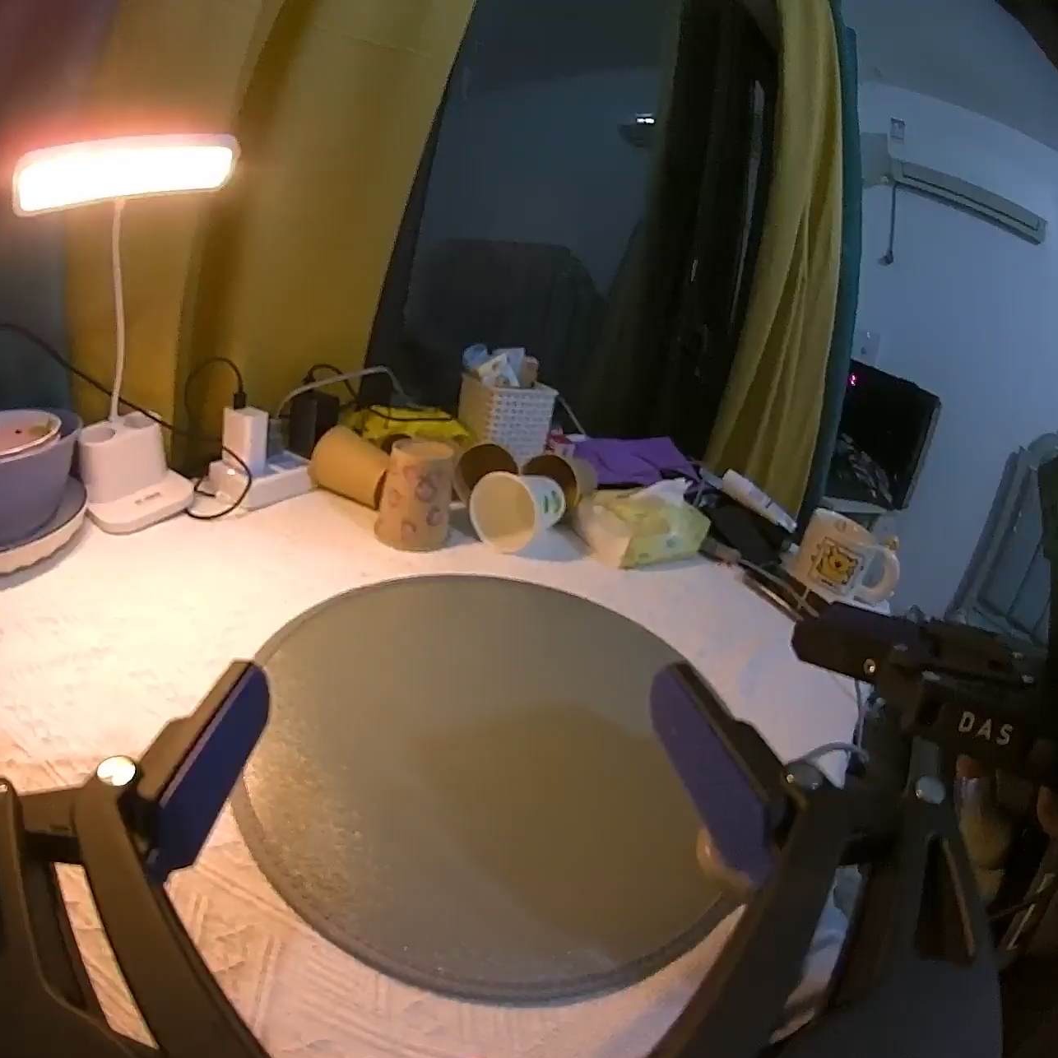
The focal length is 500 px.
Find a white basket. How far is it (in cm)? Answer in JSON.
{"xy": [511, 417], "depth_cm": 61.3}
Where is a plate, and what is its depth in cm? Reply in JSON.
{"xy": [31, 547], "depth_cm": 27.8}
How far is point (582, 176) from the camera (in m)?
0.785
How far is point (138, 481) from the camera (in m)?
0.406
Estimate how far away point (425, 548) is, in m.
0.446
